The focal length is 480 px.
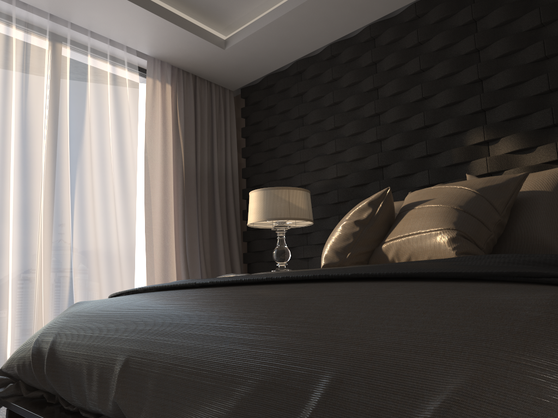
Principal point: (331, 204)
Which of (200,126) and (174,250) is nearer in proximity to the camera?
(174,250)

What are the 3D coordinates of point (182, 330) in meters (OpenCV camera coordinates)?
(-0.32, 0.27, 1.04)

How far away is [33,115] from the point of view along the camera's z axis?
311cm

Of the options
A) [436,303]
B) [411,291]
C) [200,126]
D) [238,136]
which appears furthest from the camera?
[238,136]

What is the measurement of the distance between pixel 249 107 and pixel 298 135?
2.69 ft

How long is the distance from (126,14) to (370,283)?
3.19 m

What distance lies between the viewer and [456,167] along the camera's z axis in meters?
3.04

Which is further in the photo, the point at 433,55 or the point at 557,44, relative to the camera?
the point at 433,55

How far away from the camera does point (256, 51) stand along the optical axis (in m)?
3.95

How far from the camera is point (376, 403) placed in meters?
0.64

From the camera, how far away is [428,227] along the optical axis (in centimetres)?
190

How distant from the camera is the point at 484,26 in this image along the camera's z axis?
3.00 metres

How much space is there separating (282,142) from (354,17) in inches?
48.9

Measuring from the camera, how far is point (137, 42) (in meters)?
3.72

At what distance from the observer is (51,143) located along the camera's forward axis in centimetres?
326

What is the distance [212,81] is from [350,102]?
1.55m

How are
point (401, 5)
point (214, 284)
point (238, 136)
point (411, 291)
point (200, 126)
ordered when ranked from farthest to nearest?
point (238, 136) > point (200, 126) > point (401, 5) > point (214, 284) > point (411, 291)

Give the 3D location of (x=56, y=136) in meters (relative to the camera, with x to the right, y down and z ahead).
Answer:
(-1.87, -0.46, 3.26)

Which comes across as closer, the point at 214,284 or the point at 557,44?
the point at 214,284

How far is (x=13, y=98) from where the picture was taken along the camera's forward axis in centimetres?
302

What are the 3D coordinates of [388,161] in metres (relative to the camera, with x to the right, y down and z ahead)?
(0.40, -0.30, 3.38)

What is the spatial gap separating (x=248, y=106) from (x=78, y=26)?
1.55 meters

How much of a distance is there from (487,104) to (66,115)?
2.79 meters
